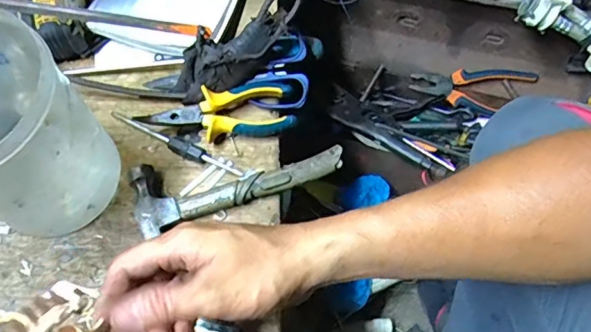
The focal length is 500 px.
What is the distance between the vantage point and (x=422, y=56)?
0.839 metres

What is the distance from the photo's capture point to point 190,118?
1.665 ft

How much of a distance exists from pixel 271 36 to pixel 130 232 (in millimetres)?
238

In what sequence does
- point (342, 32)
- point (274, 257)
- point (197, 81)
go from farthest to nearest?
1. point (342, 32)
2. point (197, 81)
3. point (274, 257)

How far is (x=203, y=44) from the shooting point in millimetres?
503

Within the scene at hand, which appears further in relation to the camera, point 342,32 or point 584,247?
point 342,32

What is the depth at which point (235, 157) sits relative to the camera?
517 mm

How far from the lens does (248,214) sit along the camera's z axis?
19.49 inches

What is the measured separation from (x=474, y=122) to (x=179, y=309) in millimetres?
632

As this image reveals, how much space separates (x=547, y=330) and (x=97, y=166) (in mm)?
421

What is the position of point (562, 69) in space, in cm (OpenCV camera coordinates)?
(41.0, -14.8, 77.0)

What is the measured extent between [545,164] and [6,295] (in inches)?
18.35

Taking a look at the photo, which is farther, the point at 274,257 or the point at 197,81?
the point at 197,81

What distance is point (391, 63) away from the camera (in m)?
0.861

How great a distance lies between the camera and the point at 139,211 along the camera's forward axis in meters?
0.477

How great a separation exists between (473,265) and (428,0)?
53.5 cm

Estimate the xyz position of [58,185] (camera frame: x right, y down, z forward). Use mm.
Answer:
(-194, 16, 411)

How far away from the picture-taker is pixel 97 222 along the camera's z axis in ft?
1.620

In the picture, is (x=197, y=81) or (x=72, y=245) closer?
(x=72, y=245)

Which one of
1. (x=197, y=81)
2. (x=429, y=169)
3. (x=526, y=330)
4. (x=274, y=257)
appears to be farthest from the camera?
(x=429, y=169)

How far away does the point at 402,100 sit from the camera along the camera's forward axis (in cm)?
83.1

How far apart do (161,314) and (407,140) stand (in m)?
0.531

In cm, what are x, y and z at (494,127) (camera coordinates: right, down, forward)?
(18.0, -3.5, 45.5)
